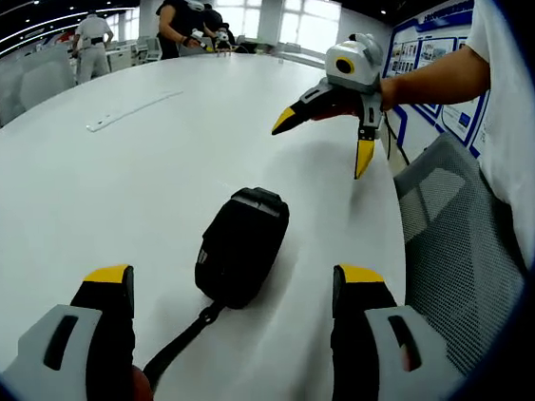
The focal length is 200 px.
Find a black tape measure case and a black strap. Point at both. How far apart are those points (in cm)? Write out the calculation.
Black tape measure case: at (242, 238), depth ≈ 11.1 cm
Black strap: at (185, 336), depth ≈ 11.4 cm
Difference across the image ≈ 9.9 cm
Depth difference = 11.4 − 11.1 = 0.3 cm
Distance = √(difference across the image² + depth difference²) = √(9.9² + 0.3²) = 9.9 cm
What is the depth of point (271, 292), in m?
0.16
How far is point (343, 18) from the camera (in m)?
3.59
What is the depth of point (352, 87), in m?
0.23
